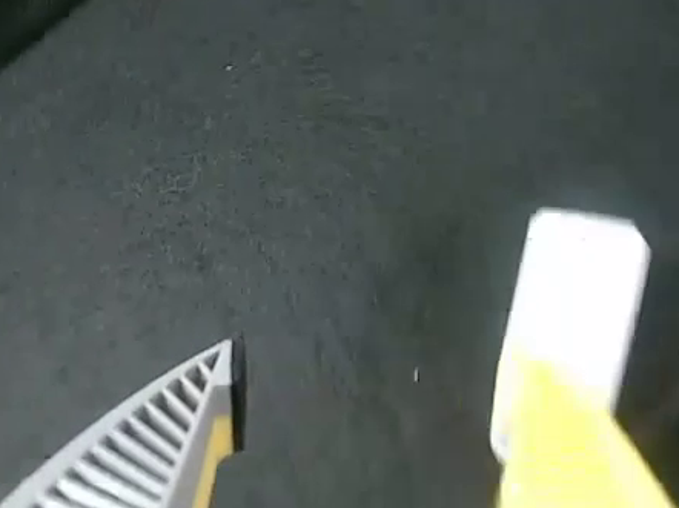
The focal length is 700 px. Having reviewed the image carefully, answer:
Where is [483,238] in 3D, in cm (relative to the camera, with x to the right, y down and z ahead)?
(3.5, -0.4, 17.6)

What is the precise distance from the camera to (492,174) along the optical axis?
18.1 cm

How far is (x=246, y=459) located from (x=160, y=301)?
0.051 meters

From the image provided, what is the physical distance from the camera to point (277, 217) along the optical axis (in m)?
0.194

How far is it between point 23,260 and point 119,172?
0.041 meters

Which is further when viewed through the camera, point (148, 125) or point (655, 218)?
point (148, 125)

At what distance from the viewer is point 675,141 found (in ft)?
0.561

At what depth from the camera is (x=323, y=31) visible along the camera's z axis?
0.208 meters

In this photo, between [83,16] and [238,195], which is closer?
[238,195]

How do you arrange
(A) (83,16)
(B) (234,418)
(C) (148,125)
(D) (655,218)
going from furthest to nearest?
(A) (83,16) → (C) (148,125) → (D) (655,218) → (B) (234,418)

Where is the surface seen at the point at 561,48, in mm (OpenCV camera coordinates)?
(56, -53, 185)

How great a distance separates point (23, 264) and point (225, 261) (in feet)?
0.230

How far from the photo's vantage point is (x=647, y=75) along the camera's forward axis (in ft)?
0.582

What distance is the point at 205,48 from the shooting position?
0.218 meters

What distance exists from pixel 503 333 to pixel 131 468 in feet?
0.330

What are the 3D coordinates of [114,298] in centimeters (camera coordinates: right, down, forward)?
(-6.6, 1.3, 20.0)

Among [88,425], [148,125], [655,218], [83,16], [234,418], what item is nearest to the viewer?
[234,418]

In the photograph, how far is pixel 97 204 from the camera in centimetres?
21.2

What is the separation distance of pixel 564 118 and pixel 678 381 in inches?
2.63

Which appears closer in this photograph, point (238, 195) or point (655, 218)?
point (655, 218)

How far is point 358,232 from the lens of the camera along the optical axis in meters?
0.186

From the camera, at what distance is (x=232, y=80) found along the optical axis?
0.694 ft
